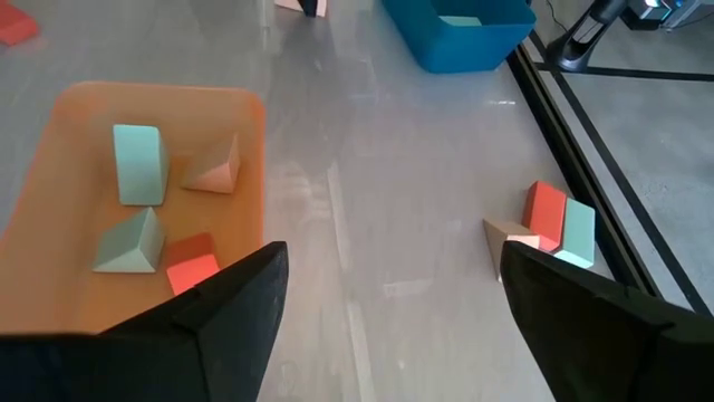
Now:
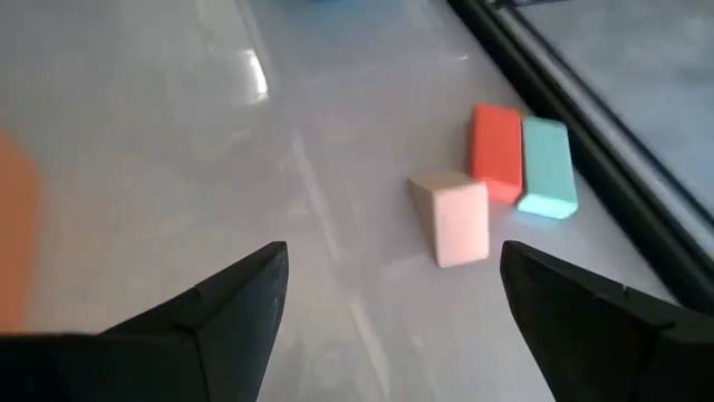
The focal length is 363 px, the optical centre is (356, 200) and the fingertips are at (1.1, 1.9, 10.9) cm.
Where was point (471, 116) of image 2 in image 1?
[531, 187]
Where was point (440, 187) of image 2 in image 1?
[511, 231]
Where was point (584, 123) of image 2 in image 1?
[609, 211]
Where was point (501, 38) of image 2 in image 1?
[561, 137]
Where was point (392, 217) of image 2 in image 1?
[471, 243]
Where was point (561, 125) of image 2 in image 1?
[592, 209]
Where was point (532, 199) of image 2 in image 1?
[564, 253]
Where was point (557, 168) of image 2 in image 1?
[583, 236]
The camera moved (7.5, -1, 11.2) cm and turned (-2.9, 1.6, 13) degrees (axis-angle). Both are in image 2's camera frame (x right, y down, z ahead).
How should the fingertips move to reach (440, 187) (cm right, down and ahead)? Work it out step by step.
Match in image 1: (511, 231)
Lens distortion: small
With the camera's turn undone = (511, 231) rotated by (2.9, -1.6, -13) degrees = (500, 178)
Parallax in x = 500 - 440 = 60 px
Pixels from centre = 500 - 356 = 144 px
Depth = (focal length * move right - pixels from centre * move ahead) / parallax = (363 * 7.5 - 144 * 11.2) / 60 = (2722.5 - 1612.8) / 60 = 1109.7 / 60 = 18.5 cm
Right of the camera = (x - centre x) * depth / focal length = (440 - 356) * 18.5 / 363 = 4.3 cm
Down from the camera = (y - centre y) * depth / focal length = (187 - 200) * 18.5 / 363 = -0.7 cm
From the fingertips = (right, down, depth) - fingertips = (4.3, -0.7, 18.5) - (1.1, 1.9, 10.9) = (3.2, -2.6, 7.6) cm
Between the fingers? no
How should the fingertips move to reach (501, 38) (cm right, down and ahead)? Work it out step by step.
Match in image 1: (561, 137)
Lens distortion: small
With the camera's turn undone = (561, 137) rotated by (2.9, -1.6, -13) degrees = (529, 76)
Parallax in y = 76 - 38 = 38 px
Pixels from centre = 76 - 200 = -124 px
Depth = (focal length * move down - pixels from centre * move ahead) / parallax = (363 * (-1) - (-124) * 11.2) / 38 = (-363 - (-1388.8)) / 38 = 1025.8 / 38 = 27.0 cm
Right of the camera ≈ 11.0 cm
Down from the camera ≈ -12.2 cm
From the fingertips = (right, down, depth) - fingertips = (11.0, -12.2, 27.0) - (1.1, 1.9, 10.9) = (9.9, -14.1, 16.1) cm
Between the fingers? no
